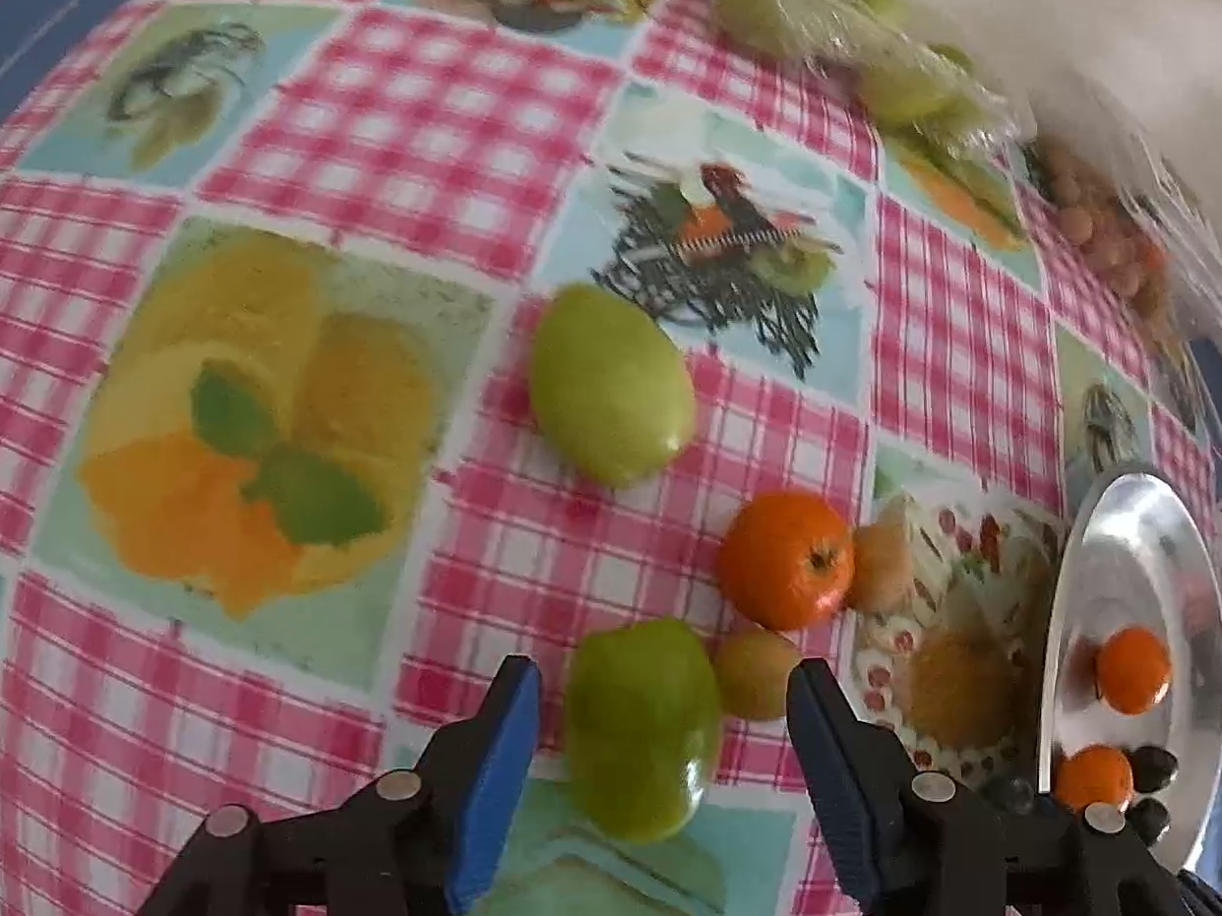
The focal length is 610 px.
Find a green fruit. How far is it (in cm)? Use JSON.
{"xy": [642, 727], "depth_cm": 12.6}
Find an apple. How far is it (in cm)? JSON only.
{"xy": [611, 387], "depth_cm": 13.6}
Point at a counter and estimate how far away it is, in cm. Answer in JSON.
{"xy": [413, 112], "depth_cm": 17.0}
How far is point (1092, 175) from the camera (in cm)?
32.6
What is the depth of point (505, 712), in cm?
9.4
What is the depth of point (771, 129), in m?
0.224
